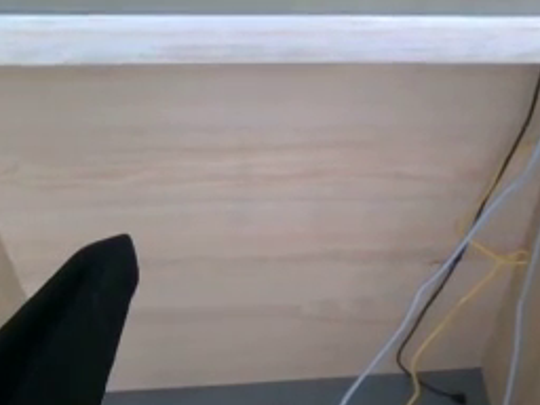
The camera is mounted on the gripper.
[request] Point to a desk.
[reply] 106,36
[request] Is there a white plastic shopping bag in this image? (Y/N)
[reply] N
